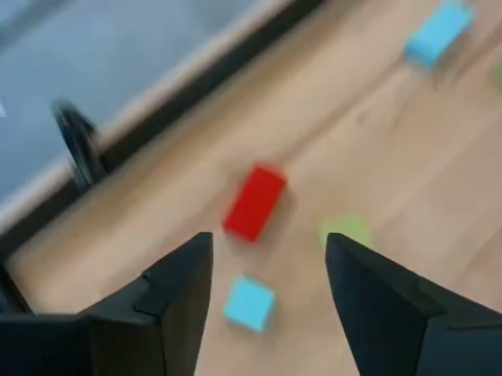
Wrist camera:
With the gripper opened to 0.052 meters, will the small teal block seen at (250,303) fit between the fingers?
Yes.
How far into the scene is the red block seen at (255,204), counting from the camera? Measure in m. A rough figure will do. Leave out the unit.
0.26
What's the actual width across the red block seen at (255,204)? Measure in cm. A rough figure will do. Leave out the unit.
3
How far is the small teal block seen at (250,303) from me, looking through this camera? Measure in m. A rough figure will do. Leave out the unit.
0.24
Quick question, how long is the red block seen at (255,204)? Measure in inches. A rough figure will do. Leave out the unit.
2
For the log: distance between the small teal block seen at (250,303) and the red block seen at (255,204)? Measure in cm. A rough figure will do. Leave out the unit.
7
